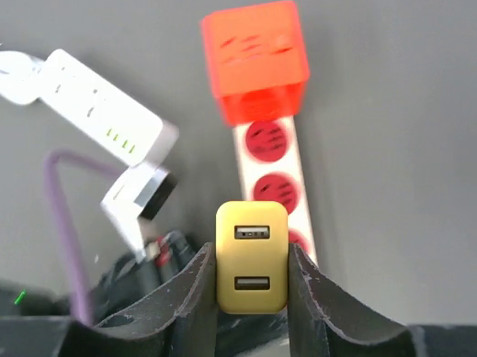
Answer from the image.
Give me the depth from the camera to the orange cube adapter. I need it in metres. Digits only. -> 0.237
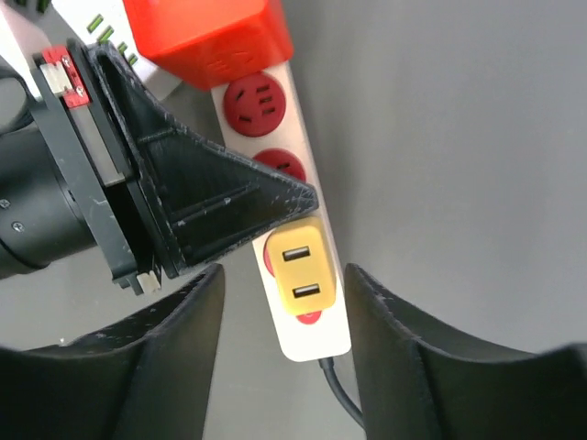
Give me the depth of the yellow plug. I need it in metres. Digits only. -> 0.184
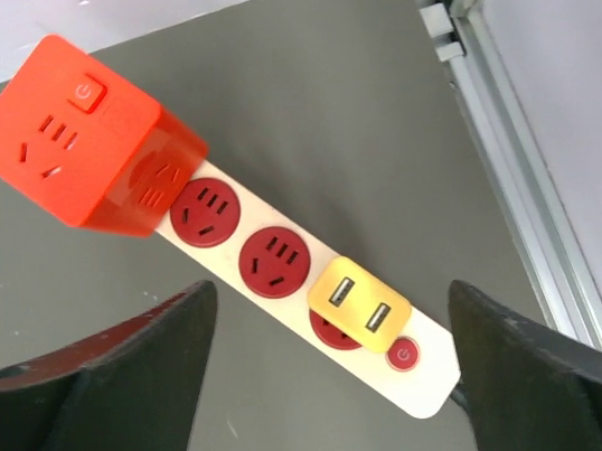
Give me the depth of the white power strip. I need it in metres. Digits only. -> 0.221
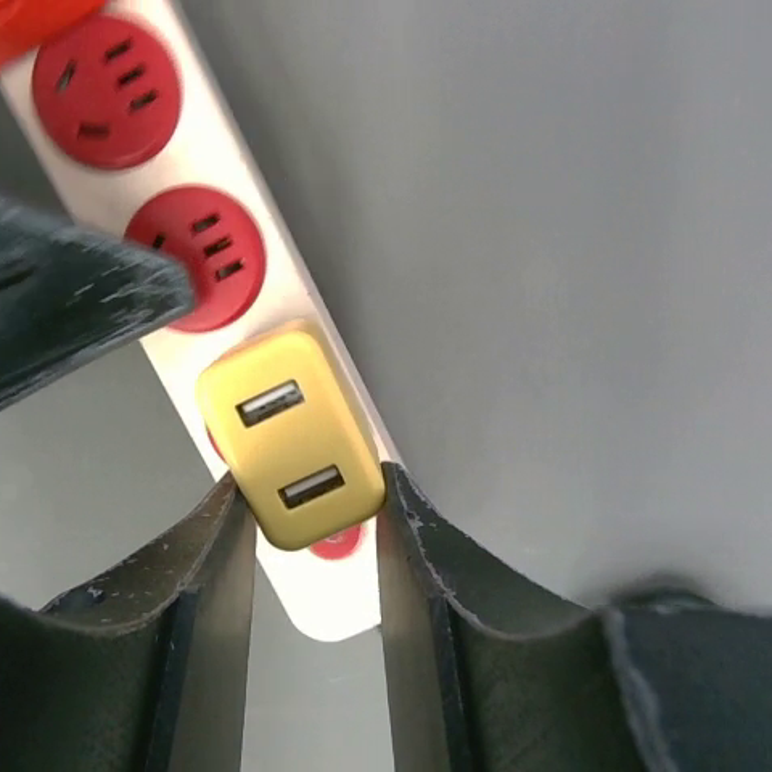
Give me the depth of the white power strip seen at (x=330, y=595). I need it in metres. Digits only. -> 0.184
